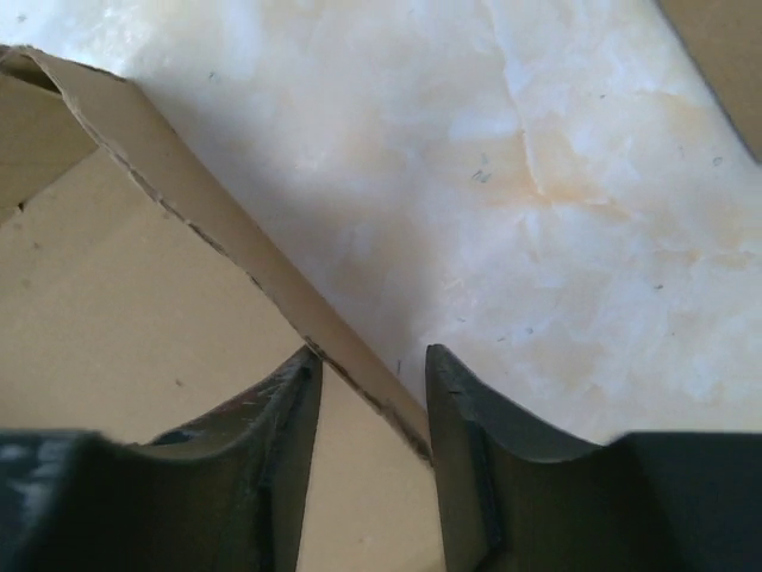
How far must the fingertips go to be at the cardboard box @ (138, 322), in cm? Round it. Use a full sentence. From the end effector fingertips to the cardboard box @ (138, 322) it is 10 cm.
